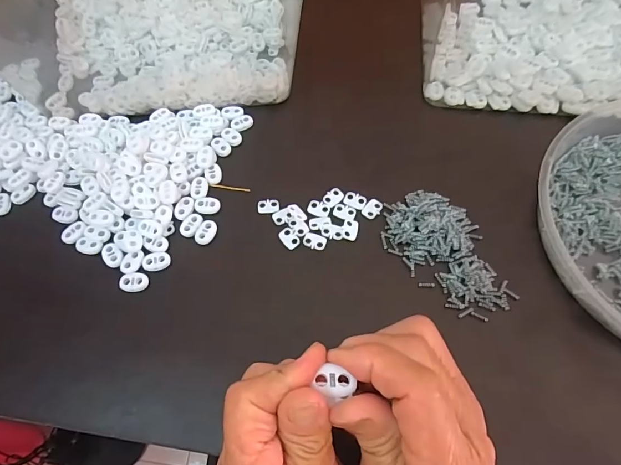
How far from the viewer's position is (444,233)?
12.74 inches

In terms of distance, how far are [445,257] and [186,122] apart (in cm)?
26.6

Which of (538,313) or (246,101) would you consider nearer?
(538,313)

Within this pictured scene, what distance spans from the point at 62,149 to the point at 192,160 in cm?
12.5

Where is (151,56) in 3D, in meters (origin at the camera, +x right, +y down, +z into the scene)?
(-0.177, -0.195, 0.417)

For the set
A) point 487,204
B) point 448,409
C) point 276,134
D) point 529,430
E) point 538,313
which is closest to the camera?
point 448,409

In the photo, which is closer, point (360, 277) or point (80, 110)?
point (360, 277)

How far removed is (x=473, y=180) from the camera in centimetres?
35.9

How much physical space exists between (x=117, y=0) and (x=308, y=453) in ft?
1.578

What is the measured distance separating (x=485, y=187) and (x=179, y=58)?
1.090ft

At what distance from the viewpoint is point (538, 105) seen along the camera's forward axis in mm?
390

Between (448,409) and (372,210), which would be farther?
(372,210)

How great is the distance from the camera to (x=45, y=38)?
0.421m

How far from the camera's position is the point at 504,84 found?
395 mm

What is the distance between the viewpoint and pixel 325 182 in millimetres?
352

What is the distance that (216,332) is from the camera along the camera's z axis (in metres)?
0.294

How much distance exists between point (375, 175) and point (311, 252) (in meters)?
0.095

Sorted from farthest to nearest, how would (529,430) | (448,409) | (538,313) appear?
1. (538,313)
2. (529,430)
3. (448,409)

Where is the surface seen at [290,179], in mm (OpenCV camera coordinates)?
(-19, -49, 355)

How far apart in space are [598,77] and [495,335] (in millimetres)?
286

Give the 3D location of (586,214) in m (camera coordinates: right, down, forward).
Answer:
(0.221, -0.015, 0.332)

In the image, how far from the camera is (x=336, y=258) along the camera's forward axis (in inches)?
12.71

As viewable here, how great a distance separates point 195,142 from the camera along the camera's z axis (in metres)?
0.357
